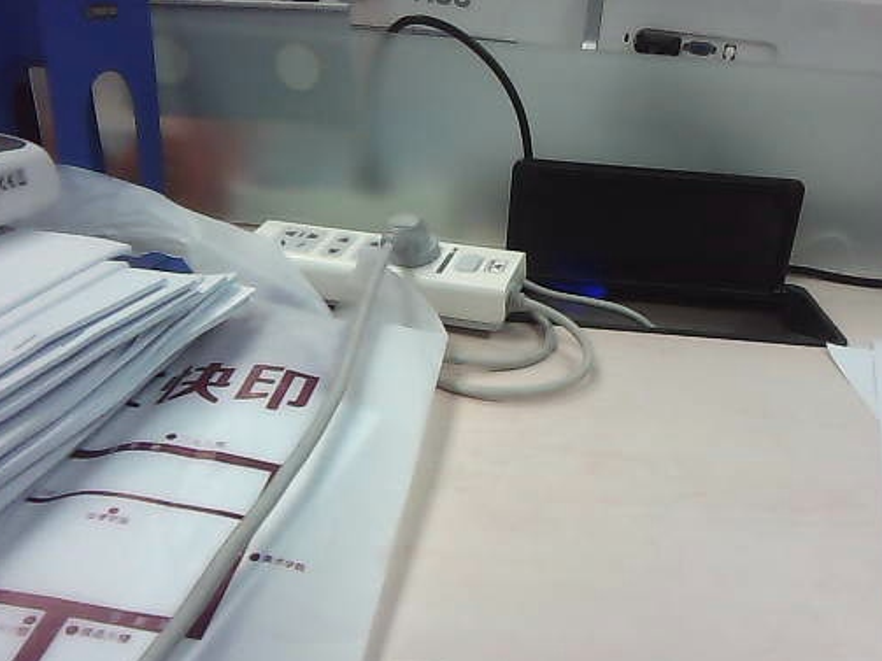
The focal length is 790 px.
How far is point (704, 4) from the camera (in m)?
0.73
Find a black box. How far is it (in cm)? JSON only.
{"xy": [656, 234], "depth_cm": 63.0}
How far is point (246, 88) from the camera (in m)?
0.63
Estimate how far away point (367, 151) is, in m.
0.66
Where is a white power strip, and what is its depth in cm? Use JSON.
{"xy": [476, 295], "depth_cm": 50.7}
